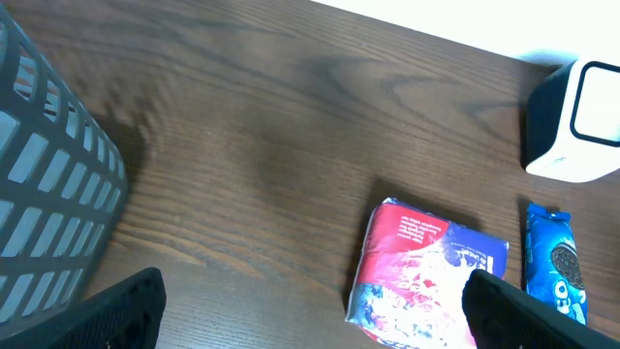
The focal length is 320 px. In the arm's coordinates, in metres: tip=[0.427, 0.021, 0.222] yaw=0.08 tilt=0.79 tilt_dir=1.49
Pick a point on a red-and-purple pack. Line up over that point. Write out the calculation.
Red-and-purple pack: pixel (426, 271)
Spot straight below the gripper: (275, 281)
Offset right in the image ≈ 0.129 m
Offset up in the image ≈ 0.009 m
Image right, in the arm's axes = (cos(yaw), sin(yaw)) = (cos(0.08), sin(0.08)) = (0.997, 0.080)
Image up, in the arm's axes = (-sin(yaw), cos(yaw)) = (-0.080, 0.997)
Move = offset right × image right + offset up × image up = 0.129 × (0.997, 0.080) + 0.009 × (-0.080, 0.997) = (0.128, 0.019) m
Target = tip + move = (0.427, 0.021) + (0.128, 0.019) = (0.555, 0.040) m
Distance to move = √(0.128² + 0.019²) = 0.129 m
Already lined up (within 0.02 m)? 0.129 ≥ 0.02, so no
